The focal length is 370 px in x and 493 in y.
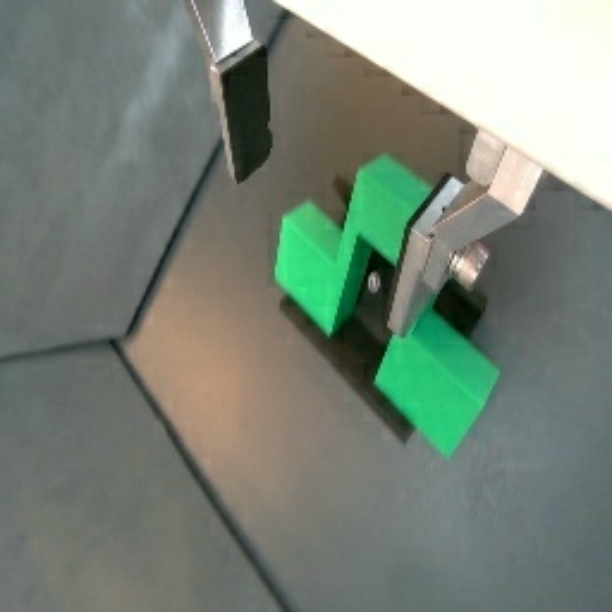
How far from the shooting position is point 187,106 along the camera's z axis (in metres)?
0.356

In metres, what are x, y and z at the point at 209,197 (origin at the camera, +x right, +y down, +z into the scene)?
(-0.091, -0.082, 0.375)

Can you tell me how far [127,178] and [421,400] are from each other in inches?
12.05

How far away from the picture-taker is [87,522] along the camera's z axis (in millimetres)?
309

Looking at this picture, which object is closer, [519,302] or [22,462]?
[519,302]

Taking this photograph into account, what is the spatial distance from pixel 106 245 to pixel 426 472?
1.087 ft

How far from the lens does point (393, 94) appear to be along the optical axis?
31.1 cm

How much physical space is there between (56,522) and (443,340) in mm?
323

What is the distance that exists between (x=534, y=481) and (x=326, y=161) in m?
0.241

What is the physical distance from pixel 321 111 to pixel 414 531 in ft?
0.891

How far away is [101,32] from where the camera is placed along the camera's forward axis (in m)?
0.328

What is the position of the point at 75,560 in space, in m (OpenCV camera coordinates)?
(-0.178, 0.152, 0.293)

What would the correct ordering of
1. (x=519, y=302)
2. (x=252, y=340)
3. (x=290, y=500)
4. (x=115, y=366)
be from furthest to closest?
(x=115, y=366) > (x=252, y=340) > (x=290, y=500) > (x=519, y=302)

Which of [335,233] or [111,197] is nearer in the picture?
[335,233]

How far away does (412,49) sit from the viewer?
0.223 feet

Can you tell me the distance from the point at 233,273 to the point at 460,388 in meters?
0.217

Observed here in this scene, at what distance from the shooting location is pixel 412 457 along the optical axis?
27.6 centimetres

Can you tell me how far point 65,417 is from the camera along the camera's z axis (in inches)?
13.93

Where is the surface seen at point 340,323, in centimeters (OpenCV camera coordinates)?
(3.2, 1.1, 28.7)

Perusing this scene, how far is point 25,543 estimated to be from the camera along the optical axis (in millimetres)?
295

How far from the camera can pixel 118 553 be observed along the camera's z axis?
300mm

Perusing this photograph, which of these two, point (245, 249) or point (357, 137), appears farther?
point (245, 249)

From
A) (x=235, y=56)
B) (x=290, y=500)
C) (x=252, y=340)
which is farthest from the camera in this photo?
(x=252, y=340)
